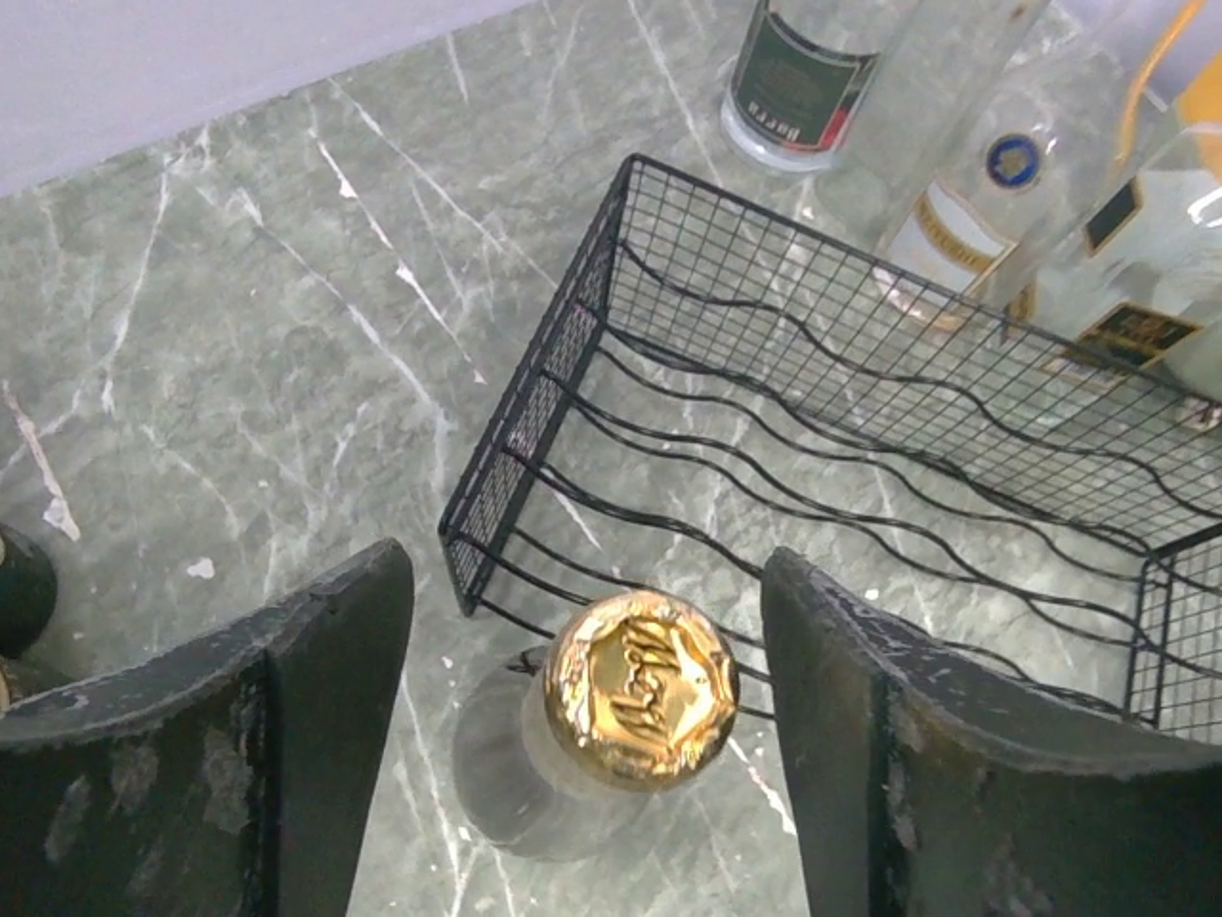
Carrying the wine bottle at (1201, 234) to the gold foil at (640, 679) means a horizontal move to the left in the frame.
The vertical direction in the picture that takes the gold foil at (640, 679) to the wine bottle at (1201, 234) is up.
Relative to the wine bottle at (1201, 234), the gold foil at (640, 679) in camera depth is closer.
